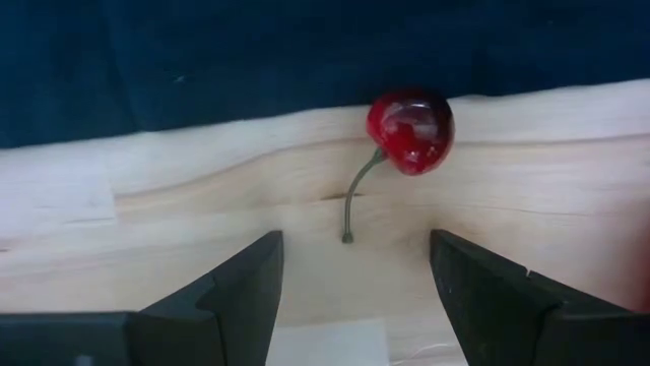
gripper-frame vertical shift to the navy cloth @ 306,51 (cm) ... up: 5.9
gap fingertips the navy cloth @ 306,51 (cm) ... 6.2
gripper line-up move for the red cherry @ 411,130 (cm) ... right: 1.3 / up: 3.8
